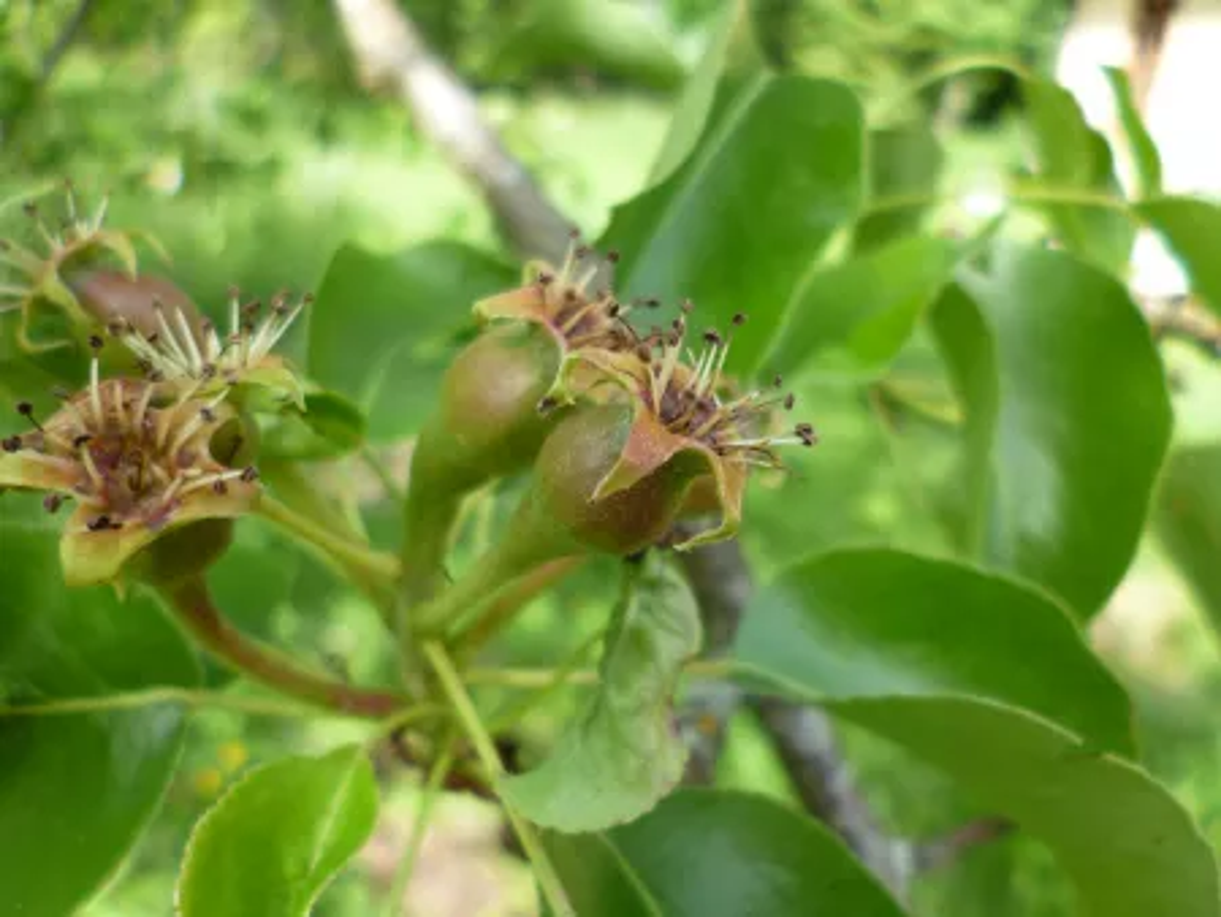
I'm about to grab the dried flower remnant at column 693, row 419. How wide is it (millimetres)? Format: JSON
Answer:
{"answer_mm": 17}
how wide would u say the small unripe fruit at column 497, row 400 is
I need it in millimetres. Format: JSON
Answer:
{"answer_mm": 9}
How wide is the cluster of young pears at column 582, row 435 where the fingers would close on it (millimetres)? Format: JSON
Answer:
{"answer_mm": 32}
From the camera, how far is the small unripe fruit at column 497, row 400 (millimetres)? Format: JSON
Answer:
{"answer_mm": 163}
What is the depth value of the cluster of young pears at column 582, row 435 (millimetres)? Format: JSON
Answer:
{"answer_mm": 153}
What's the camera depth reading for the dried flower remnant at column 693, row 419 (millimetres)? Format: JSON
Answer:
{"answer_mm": 155}
